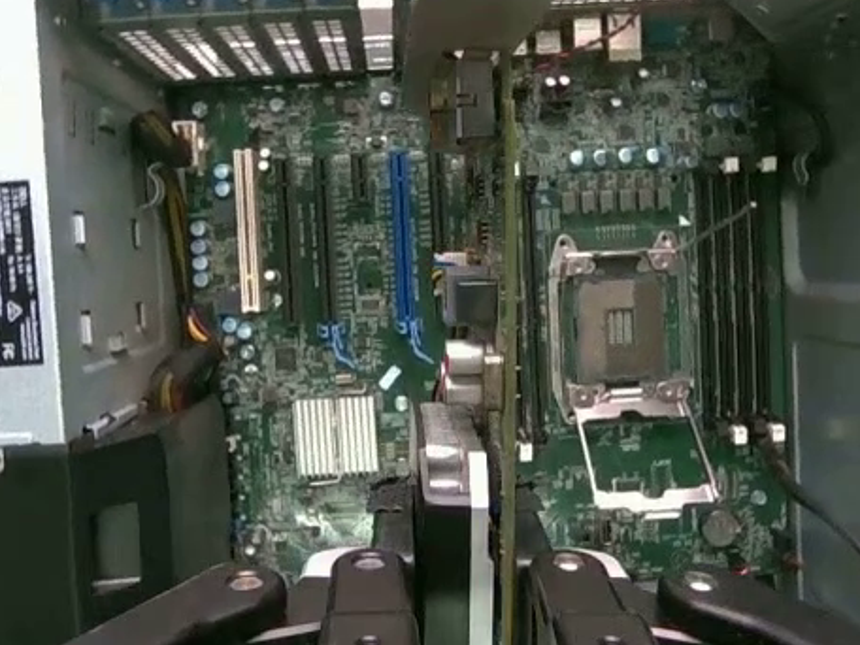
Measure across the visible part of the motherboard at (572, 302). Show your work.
Real span: about 30.6 cm
Edge pixels: (219, 320), (780, 292)
Span in the image = sqrt((780 - 219)^2 + (320 - 292)^2) = 562 px
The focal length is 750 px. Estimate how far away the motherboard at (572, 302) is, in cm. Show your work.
Distance = focal length * real span / span in the image = 750 * 30.6 / 562 = 40.8 cm
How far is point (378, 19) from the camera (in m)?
0.313
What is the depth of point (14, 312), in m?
0.258
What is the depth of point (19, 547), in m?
0.259
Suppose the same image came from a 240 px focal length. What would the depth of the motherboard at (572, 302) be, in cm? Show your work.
Distance = focal length * real span / span in the image = 240 * 30.6 / 562 = 13.1 cm
